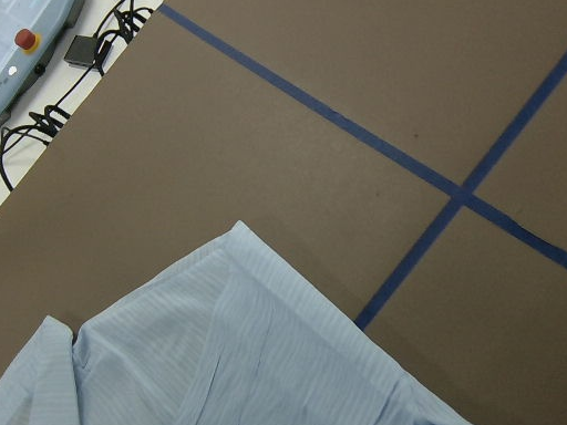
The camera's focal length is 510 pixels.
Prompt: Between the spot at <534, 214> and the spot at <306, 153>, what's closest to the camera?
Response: The spot at <534, 214> sits closer.

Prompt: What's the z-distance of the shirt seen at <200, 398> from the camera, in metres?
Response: 0.396 meters from the camera.

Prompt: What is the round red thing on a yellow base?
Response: A push button

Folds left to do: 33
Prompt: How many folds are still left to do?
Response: There are 33 folds left to do.

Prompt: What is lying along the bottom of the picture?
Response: It is a piece of light blue cloth, possibly a shirt.

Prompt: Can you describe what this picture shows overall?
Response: A light blue piece of fabric, possibly a garment, lies on a brown surface marked with crossing dark blue lines. In one corner there is some equipment with a red button, along with coiled black cables on a white surface.

